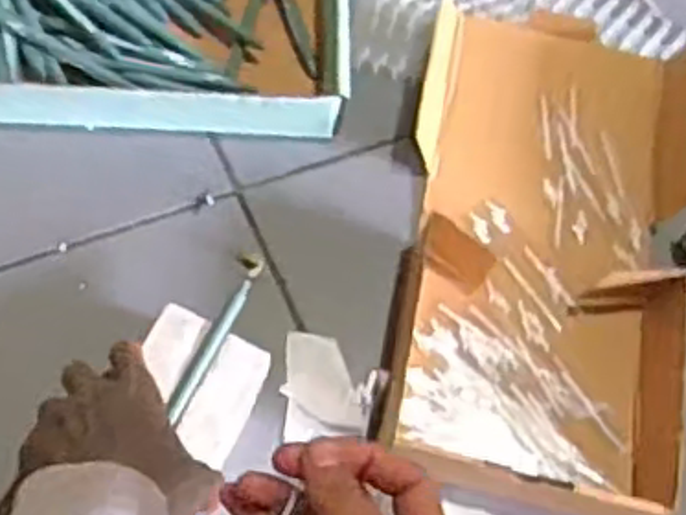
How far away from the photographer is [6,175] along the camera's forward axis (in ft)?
2.27

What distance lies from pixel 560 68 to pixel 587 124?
45 millimetres

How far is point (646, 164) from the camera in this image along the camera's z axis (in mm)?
749

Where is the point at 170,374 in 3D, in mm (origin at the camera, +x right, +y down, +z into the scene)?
(-103, 69, 602)

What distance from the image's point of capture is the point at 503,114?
0.75 meters

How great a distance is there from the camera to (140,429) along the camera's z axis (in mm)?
532

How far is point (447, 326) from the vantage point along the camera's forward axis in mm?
685

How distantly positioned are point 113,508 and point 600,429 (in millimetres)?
344

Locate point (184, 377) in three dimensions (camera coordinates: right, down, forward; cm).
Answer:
(-9.4, 7.1, 60.5)

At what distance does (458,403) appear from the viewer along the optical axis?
2.180ft

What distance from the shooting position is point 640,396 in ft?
2.21

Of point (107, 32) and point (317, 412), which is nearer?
point (317, 412)

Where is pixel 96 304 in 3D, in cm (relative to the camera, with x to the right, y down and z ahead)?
(-16.0, 3.1, 65.1)

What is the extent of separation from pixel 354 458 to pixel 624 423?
25.9cm

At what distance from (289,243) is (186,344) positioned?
126 mm

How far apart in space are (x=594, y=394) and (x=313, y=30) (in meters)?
0.31

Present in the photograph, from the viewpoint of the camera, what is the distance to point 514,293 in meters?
0.70

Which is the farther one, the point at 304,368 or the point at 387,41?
the point at 387,41

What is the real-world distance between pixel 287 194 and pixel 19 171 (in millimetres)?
189

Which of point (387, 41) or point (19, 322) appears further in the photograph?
point (387, 41)

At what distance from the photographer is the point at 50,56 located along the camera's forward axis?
70.6cm
